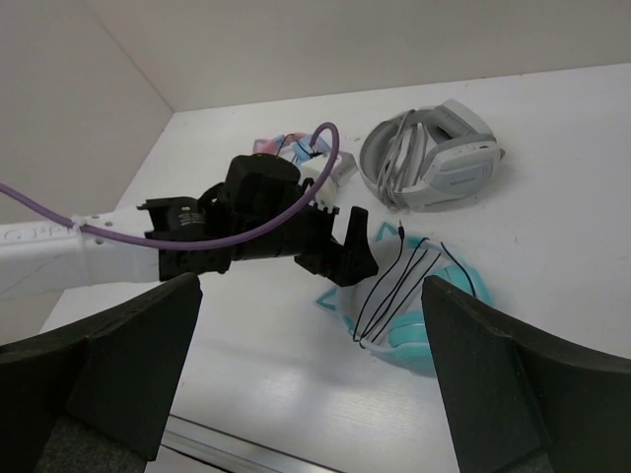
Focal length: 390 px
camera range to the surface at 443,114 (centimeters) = 59.5
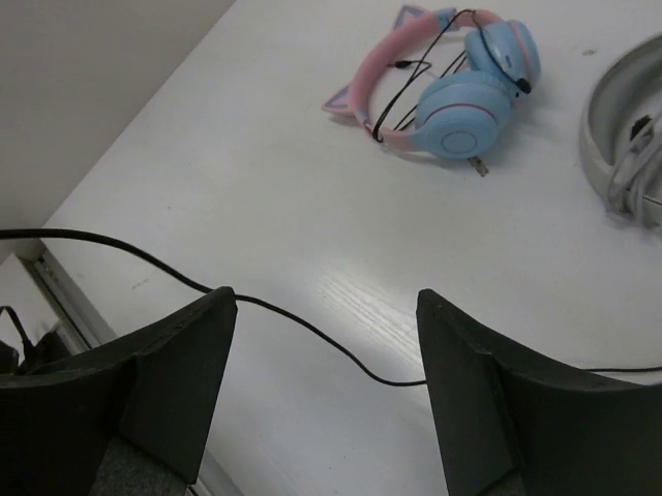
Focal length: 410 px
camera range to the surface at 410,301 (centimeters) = 37.6
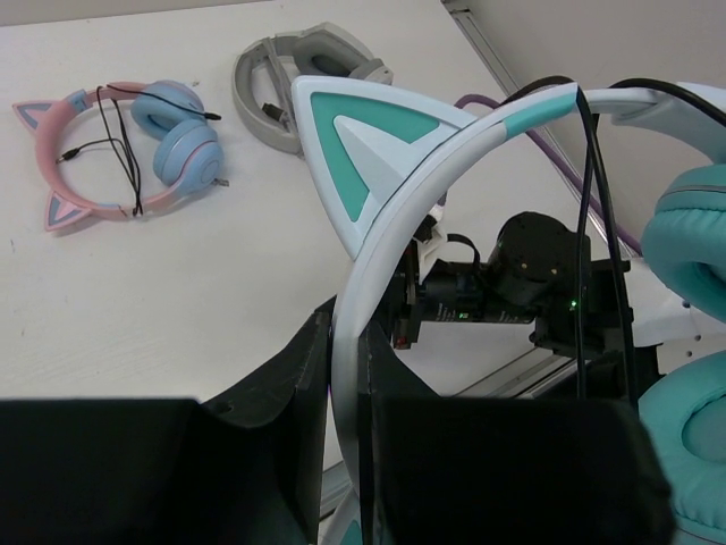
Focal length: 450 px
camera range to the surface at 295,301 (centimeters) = 55.7
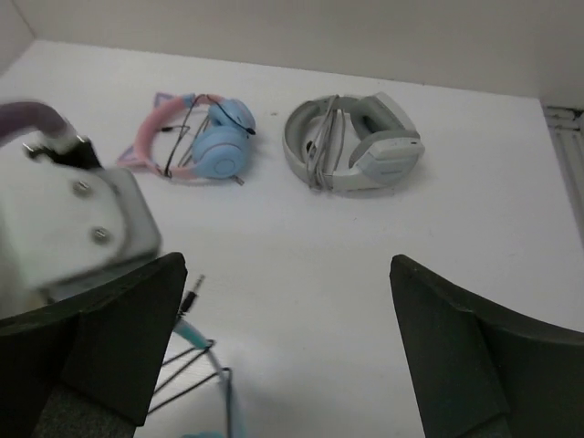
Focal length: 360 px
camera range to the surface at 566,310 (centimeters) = 49.0
